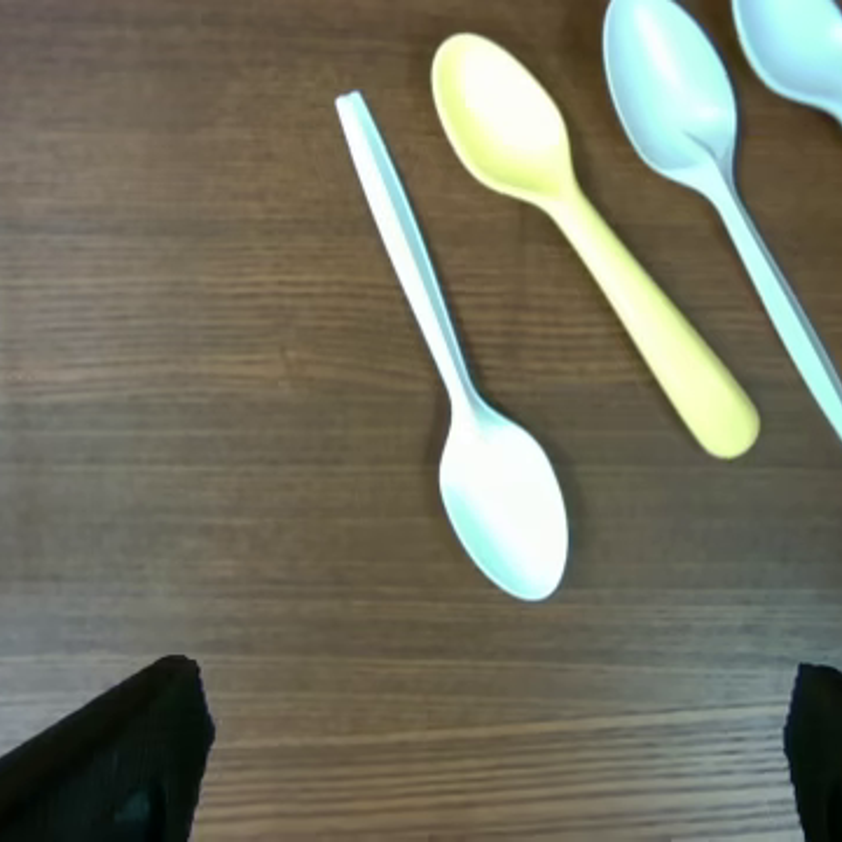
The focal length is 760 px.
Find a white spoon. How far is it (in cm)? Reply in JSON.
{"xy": [667, 73], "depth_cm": 23.2}
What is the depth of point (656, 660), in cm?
26.8
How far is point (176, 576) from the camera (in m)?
0.246
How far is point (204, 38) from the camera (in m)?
0.228
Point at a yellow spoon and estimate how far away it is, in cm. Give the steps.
Pixel: (499, 115)
Edges: (447, 42), (724, 456)
Span in pixels = sqrt((724 - 447)**2 + (456 - 42)**2) = 498 px
Physical span ~ 15.7 cm
Distance = focal length * physical span / span in pixels = 760 * 15.7 / 498 = 24.0 cm
